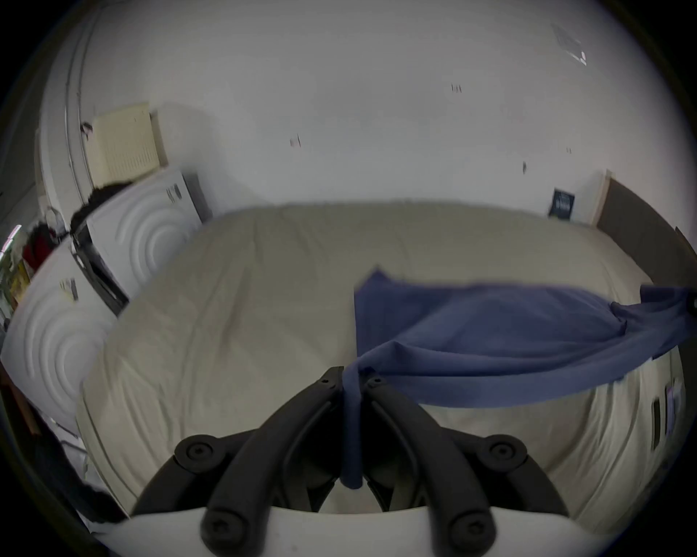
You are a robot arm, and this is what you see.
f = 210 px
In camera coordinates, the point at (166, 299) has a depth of 33.4 cm.
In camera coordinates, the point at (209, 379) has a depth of 21.7 cm.
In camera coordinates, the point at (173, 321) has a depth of 29.1 cm.
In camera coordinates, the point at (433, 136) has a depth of 63.3 cm.
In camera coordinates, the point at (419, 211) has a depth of 50.0 cm.
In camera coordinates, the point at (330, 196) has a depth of 86.7 cm.
